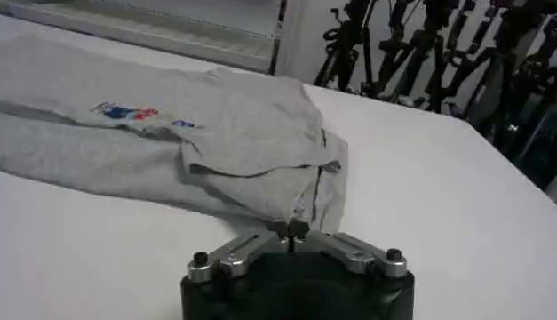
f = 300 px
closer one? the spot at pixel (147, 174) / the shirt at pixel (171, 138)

The nearer to the camera, of the spot at pixel (147, 174) and the shirt at pixel (171, 138), is the spot at pixel (147, 174).

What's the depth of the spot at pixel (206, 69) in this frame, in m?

The camera sees the spot at pixel (206, 69) at a depth of 0.597 m.

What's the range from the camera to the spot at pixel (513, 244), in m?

In this image, the depth of the spot at pixel (513, 244) is roughly 0.301 m.

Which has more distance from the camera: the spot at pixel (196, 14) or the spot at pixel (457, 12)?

Of the pair the spot at pixel (457, 12) and the spot at pixel (196, 14), the one farther out is the spot at pixel (196, 14).

